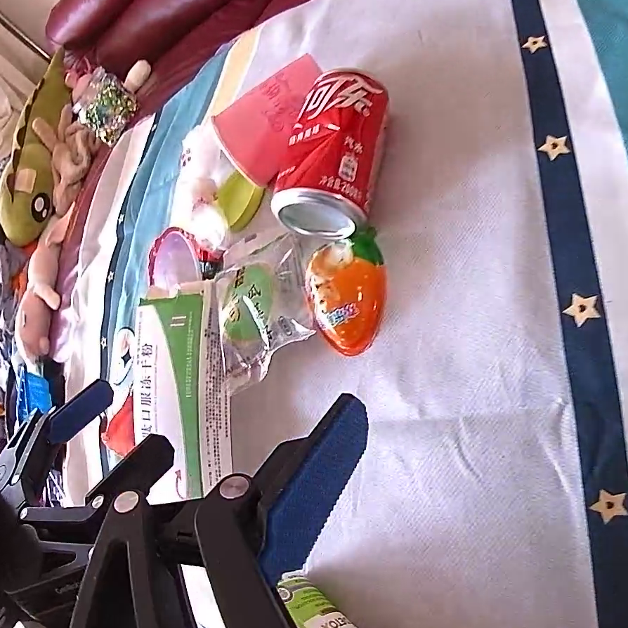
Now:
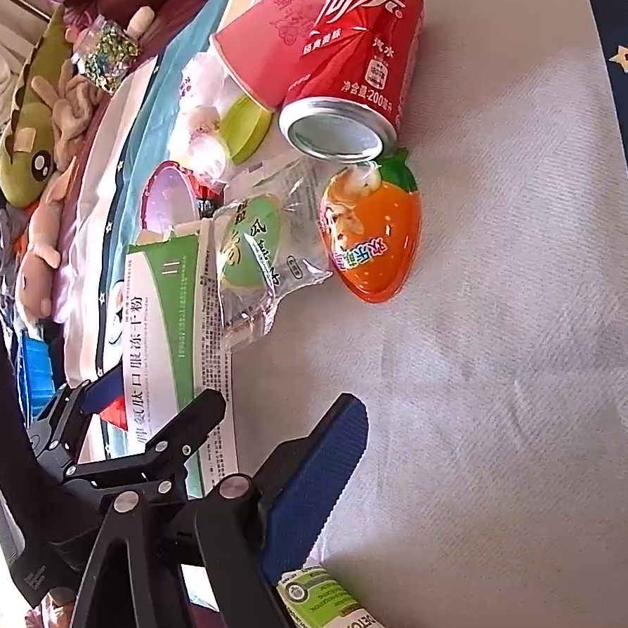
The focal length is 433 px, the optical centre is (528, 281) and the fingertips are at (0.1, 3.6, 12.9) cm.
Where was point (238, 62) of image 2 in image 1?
[234, 146]
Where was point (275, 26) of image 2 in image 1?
[265, 115]
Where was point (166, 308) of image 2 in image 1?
[174, 355]
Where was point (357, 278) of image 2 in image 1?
[336, 335]
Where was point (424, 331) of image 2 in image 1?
[389, 378]
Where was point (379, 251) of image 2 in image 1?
[353, 314]
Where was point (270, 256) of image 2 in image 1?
[264, 316]
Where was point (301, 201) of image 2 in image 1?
[290, 270]
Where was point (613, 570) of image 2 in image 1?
[546, 577]
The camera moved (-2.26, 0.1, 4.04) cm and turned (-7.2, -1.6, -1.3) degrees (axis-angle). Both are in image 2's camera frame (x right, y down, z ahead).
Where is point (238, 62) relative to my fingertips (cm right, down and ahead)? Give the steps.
Match in image 1: (234, 146)
Lens distortion: too large to triangulate
Depth by eye ≈ 17.8 cm
Right of the camera ≈ -16.2 cm
Down from the camera ≈ -12.3 cm
Offset = (right, down, depth) - fingertips = (-16.2, -12.3, 17.8) - (0.1, 3.6, 12.9) = (-16.3, -15.9, 4.9) cm
If I closed now, would that point be between the fingertips? no
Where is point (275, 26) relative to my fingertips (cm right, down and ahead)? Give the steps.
Match in image 1: (265, 115)
Lens distortion: too large to triangulate
Depth by eye ≈ 18.2 cm
Right of the camera ≈ -14.3 cm
Down from the camera ≈ -14.4 cm
Offset = (right, down, depth) - fingertips = (-14.3, -14.4, 18.2) - (0.1, 3.6, 12.9) = (-14.4, -18.0, 5.3) cm
If I closed now, would that point be between the fingertips? no
